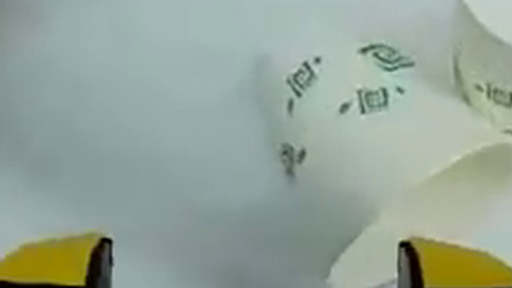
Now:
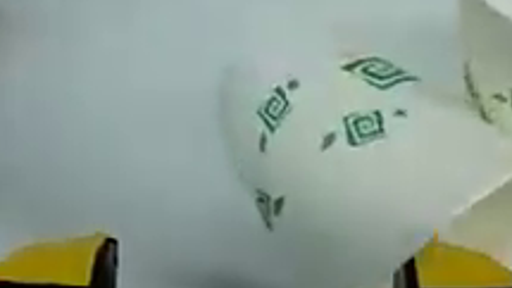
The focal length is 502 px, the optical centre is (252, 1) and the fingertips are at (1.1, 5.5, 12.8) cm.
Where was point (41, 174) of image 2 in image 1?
[67, 132]
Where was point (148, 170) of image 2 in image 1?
[173, 129]
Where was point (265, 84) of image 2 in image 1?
[294, 58]
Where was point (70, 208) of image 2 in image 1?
[95, 163]
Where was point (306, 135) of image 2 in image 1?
[326, 103]
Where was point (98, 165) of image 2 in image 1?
[125, 124]
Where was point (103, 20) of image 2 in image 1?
out of view
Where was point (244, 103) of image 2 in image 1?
[275, 72]
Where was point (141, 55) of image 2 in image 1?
[170, 24]
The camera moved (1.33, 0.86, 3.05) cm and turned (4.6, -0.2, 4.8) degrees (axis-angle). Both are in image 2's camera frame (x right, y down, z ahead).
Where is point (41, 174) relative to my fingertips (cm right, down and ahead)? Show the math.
Match in image 1: (67, 132)
Lens distortion: too large to triangulate
Depth ≈ 23.9 cm
Right of the camera ≈ -11.2 cm
Down from the camera ≈ 9.2 cm
Offset = (right, down, depth) - fingertips = (-11.2, 9.2, 23.9) - (1.1, 5.5, 12.8) = (-12.3, 3.7, 11.1) cm
Is that point where the fingertips would close? no
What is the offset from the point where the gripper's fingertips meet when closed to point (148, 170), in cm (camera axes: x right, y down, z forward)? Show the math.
Match in image 1: (173, 129)
Lens distortion: too large to triangulate
Depth ≈ 21.0 cm
Right of the camera ≈ -4.6 cm
Down from the camera ≈ 7.5 cm
Offset = (right, down, depth) - fingertips = (-4.6, 7.5, 21.0) - (1.1, 5.5, 12.8) = (-5.7, 2.0, 8.2) cm
Is that point where the fingertips would close? no
